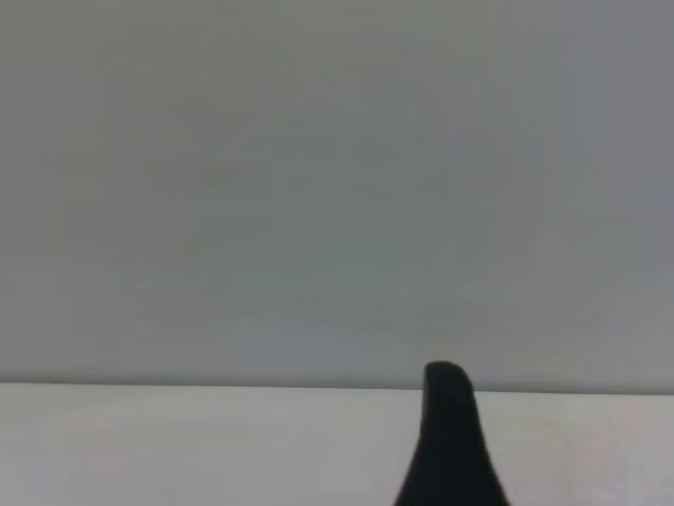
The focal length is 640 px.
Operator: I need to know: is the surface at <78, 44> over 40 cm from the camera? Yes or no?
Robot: Yes
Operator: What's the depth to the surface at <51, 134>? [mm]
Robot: 547
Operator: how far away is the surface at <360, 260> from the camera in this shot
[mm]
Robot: 662
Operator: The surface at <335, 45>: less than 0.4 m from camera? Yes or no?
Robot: No
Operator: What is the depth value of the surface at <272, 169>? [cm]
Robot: 58.6
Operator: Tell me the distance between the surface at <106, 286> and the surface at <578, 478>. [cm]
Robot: 56.0
